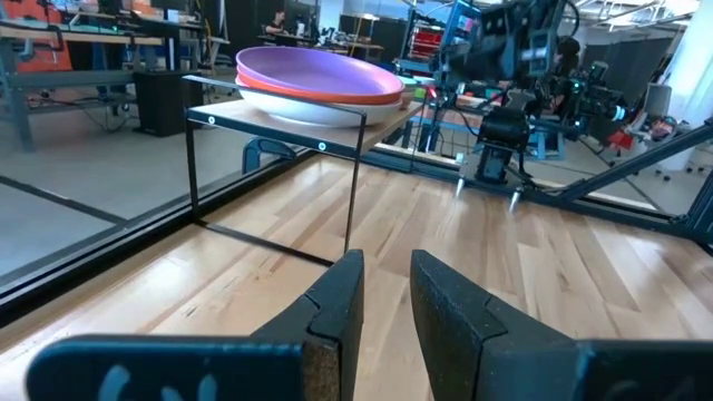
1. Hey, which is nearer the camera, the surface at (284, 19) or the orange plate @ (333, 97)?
The orange plate @ (333, 97).
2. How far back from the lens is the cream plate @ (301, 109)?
34.4 centimeters.
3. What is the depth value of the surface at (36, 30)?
261.7 centimeters.
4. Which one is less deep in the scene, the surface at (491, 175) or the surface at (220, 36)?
The surface at (491, 175).
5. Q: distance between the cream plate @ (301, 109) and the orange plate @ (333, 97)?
3.5 centimeters.
